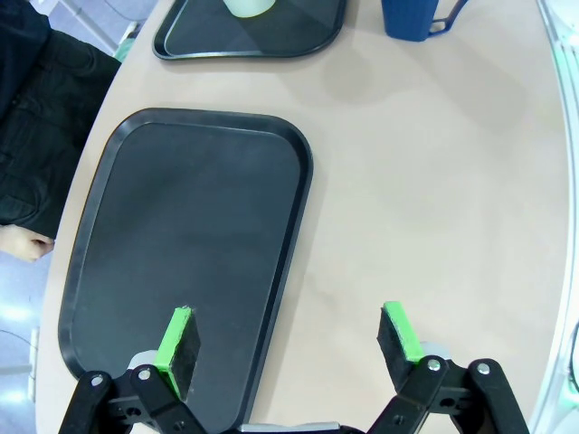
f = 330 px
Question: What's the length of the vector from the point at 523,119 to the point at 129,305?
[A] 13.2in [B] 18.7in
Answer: B

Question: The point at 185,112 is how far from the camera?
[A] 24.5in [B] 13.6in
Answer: B

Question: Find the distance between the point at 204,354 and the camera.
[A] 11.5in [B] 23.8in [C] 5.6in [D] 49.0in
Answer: A

